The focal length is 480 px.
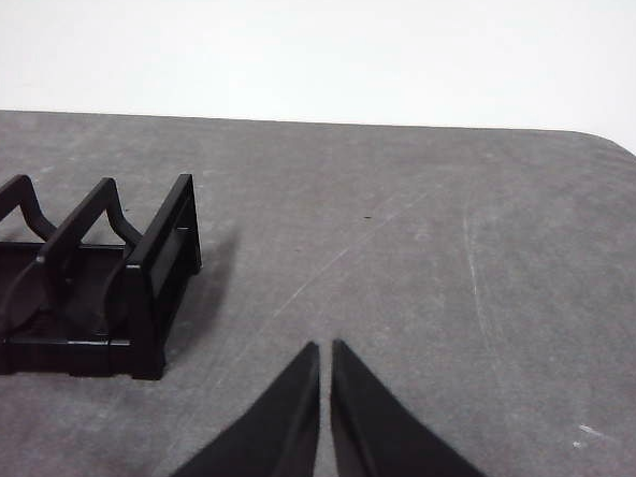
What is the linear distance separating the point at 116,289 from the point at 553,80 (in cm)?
62.8

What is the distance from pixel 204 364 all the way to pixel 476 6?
22.54 inches

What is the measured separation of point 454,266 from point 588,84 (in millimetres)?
449

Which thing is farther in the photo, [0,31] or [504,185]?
[0,31]

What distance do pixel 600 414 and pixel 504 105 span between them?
0.519 m

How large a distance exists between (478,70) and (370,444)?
68.2 cm

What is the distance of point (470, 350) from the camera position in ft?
1.015

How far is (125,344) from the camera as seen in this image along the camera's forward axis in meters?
0.278

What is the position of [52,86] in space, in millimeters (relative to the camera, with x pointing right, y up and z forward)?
(-375, 215, 693)

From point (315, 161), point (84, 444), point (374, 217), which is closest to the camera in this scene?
point (84, 444)

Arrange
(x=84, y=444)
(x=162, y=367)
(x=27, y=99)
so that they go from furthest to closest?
(x=27, y=99) > (x=162, y=367) > (x=84, y=444)

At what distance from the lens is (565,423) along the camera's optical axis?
263 millimetres

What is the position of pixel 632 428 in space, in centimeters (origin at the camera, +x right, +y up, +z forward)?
(17.1, -10.3, 26.2)

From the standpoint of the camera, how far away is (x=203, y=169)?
547 mm

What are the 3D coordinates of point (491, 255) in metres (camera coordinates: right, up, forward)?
(0.147, -0.014, 0.411)

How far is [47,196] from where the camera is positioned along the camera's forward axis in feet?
1.553

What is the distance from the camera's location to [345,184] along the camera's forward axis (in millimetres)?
528

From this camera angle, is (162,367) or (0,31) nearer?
(162,367)

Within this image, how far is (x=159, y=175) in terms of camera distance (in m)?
0.527

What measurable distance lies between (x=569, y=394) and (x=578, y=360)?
0.112ft

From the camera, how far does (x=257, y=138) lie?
646 millimetres

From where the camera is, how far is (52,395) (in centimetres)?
26.9

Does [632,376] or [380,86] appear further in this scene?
[380,86]
